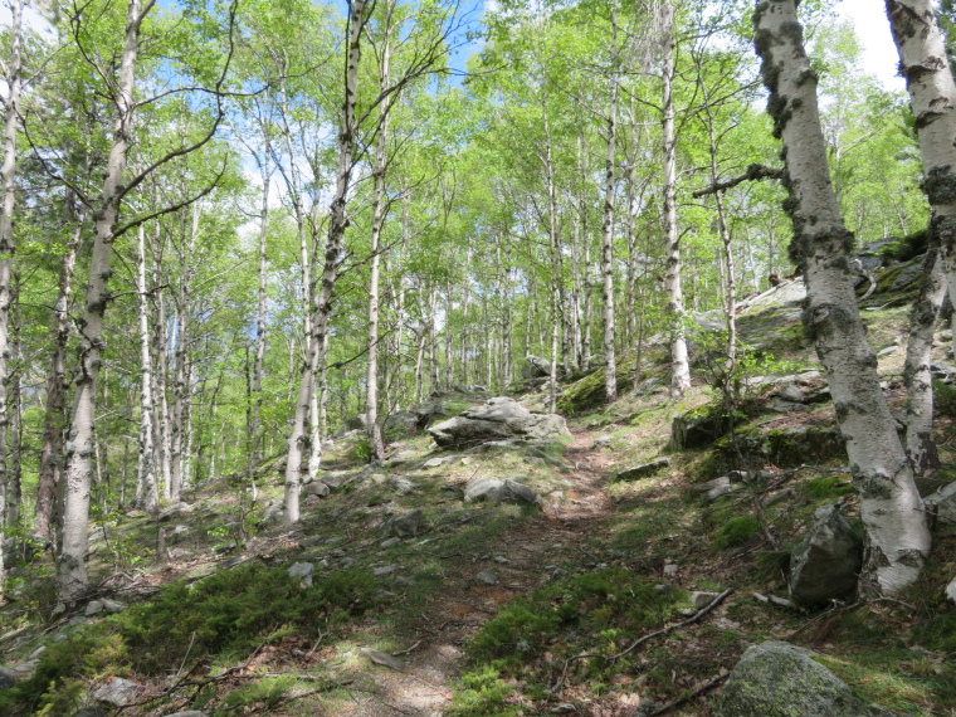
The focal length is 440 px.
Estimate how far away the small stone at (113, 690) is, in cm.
310.5
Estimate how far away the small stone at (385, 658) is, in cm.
349.6
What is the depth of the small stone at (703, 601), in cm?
356.1
